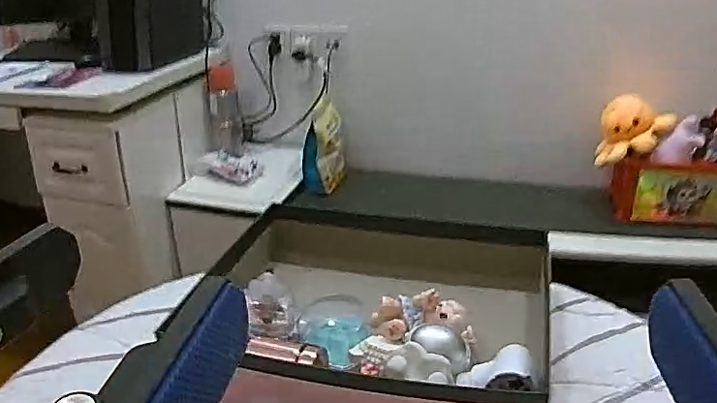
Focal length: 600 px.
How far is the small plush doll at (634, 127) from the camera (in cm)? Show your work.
Real span ≈ 16.2 cm
Edge pixels: (616, 163), (647, 102)
Apparent span = sqrt((647 - 616)^2 + (163 - 102)^2) = 68 px
Depth = focal length * real span / apparent span = 600 * 16.2 / 68 = 142.9 cm
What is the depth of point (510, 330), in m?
0.486
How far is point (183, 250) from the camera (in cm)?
137.4
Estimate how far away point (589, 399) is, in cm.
40.3
